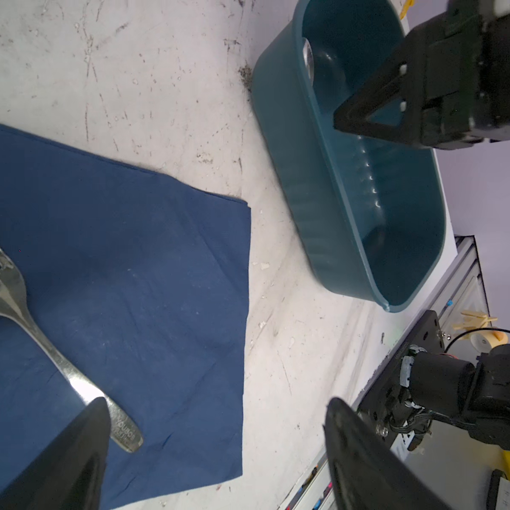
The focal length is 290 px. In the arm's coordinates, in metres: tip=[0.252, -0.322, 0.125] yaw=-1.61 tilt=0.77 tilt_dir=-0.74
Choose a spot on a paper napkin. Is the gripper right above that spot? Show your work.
Paper napkin: pixel (129, 264)
Going straight down, the gripper lands at: (130, 351)
Offset right in the image ≈ -0.003 m
Offset up in the image ≈ 0.052 m
Image right, in the arm's axes = (cos(yaw), sin(yaw)) = (cos(-1.61), sin(-1.61)) = (-0.039, -0.999)
Image up, in the arm's axes = (-sin(yaw), cos(yaw)) = (0.999, -0.039)
Move = offset right × image right + offset up × image up = -0.003 × (-0.039, -0.999) + 0.052 × (0.999, -0.039) = (0.052, 0.001) m
Goal = tip + move = (0.252, -0.322) + (0.052, 0.001) = (0.304, -0.321) m
Distance to move = √(0.052² + 0.001²) = 0.052 m
Lined up (within 0.02 m)? 0.052 ≥ 0.02, so no
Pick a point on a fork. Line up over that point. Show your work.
Fork: pixel (5, 296)
Going straight down, the gripper lands at: (130, 351)
Offset right in the image ≈ -0.066 m
Offset up in the image ≈ 0.035 m
Image right, in the arm's axes = (cos(yaw), sin(yaw)) = (cos(-1.61), sin(-1.61)) = (-0.039, -0.999)
Image up, in the arm's axes = (-sin(yaw), cos(yaw)) = (0.999, -0.039)
Move = offset right × image right + offset up × image up = -0.066 × (-0.039, -0.999) + 0.035 × (0.999, -0.039) = (0.038, 0.065) m
Goal = tip + move = (0.252, -0.322) + (0.038, 0.065) = (0.290, -0.257) m
Distance to move = √(0.038² + 0.065²) = 0.075 m
Lined up before the move (within 0.02 m)? 0.075 ≥ 0.02, so no
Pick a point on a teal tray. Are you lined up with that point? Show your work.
Teal tray: pixel (314, 199)
Going straight down, the gripper lands at: (130, 351)
Offset right in the image ≈ 0.132 m
Offset up in the image ≈ 0.102 m
Image right, in the arm's axes = (cos(yaw), sin(yaw)) = (cos(-1.61), sin(-1.61)) = (-0.039, -0.999)
Image up, in the arm's axes = (-sin(yaw), cos(yaw)) = (0.999, -0.039)
Move = offset right × image right + offset up × image up = 0.132 × (-0.039, -0.999) + 0.102 × (0.999, -0.039) = (0.097, -0.136) m
Goal = tip + move = (0.252, -0.322) + (0.097, -0.136) = (0.349, -0.458) m
Distance to move = √(0.097² + (-0.136)²) = 0.167 m
Lined up (within 0.02 m)? 0.167 ≥ 0.02, so no
